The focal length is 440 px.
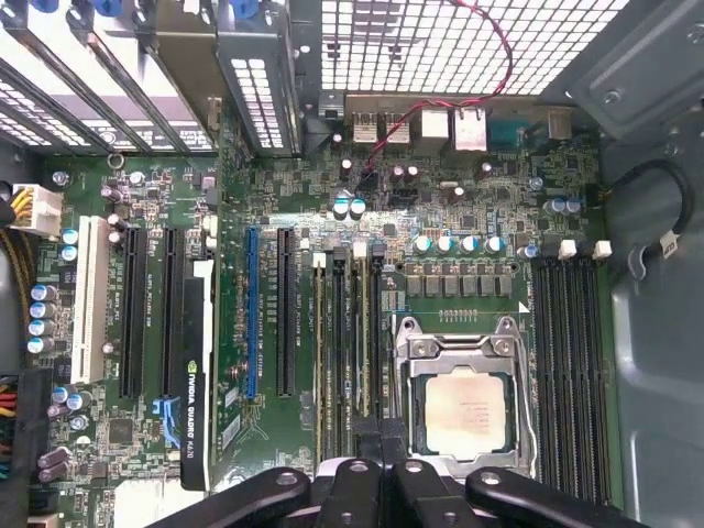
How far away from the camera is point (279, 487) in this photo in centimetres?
10.0

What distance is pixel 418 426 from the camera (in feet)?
0.768

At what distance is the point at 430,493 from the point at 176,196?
208mm

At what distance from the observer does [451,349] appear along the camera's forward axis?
0.238 metres

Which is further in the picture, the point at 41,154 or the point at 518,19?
the point at 41,154

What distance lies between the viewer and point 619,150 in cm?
23.8

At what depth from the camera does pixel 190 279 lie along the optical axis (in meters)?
0.171

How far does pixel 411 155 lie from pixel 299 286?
0.323ft

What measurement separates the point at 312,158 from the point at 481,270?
0.115m

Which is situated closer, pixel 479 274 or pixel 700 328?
pixel 700 328

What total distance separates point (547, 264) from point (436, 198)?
7.3 cm

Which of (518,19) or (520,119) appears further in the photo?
(520,119)

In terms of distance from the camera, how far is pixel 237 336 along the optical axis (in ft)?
0.659

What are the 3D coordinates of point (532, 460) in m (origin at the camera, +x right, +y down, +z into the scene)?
(0.099, 0.103, 0.234)

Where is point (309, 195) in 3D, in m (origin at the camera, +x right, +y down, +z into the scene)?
(-0.023, -0.043, 0.248)

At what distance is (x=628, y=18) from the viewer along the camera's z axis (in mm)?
156

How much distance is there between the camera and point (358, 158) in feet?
0.817

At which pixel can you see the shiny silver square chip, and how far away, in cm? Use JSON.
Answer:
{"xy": [471, 409], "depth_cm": 23.3}
